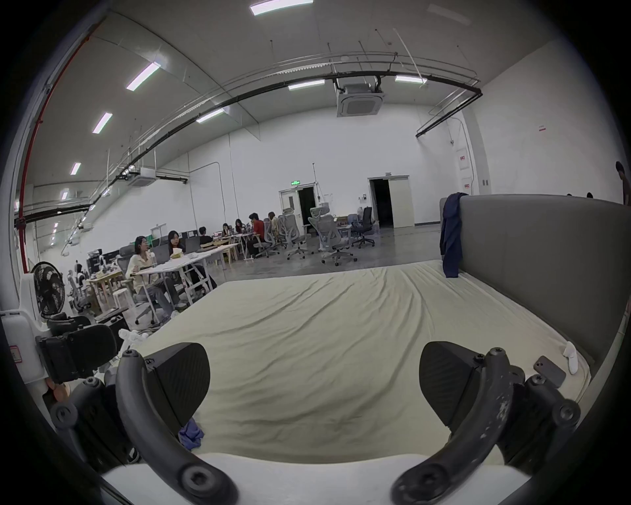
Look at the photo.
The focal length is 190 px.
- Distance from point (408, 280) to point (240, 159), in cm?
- 821.3 centimetres.
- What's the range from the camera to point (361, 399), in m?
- 0.396 metres.
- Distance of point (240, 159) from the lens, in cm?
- 699.0 centimetres.
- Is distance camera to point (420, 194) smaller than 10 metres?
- Yes.
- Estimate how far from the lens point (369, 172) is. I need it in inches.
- 261.0 inches.
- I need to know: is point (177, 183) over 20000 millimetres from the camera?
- No.
